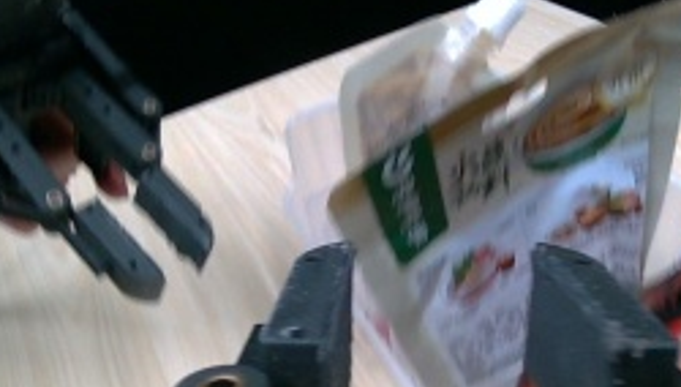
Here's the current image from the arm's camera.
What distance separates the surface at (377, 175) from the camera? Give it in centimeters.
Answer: roughly 18.2 centimeters
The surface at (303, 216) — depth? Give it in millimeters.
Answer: roughly 346 millimeters
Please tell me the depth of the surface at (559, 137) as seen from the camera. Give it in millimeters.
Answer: roughly 193 millimeters
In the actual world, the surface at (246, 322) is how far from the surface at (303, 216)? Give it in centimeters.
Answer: roughly 7.4 centimeters
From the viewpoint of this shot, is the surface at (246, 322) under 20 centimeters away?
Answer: no
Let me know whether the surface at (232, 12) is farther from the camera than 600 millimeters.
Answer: yes
